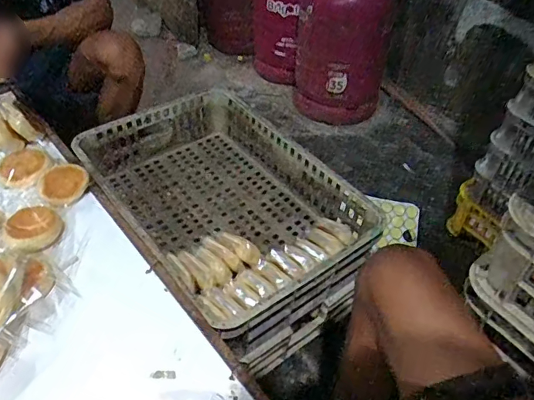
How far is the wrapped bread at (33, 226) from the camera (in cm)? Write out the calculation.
Edge pixels: (2, 229), (64, 229)
True span ≈ 10.7 cm
Span in pixels = 64 − 2 = 62 px
Focal length ≈ 460 px
Depth = focal length × true span / span in pixels = 460 × 10.7 / 62 = 79.4 cm
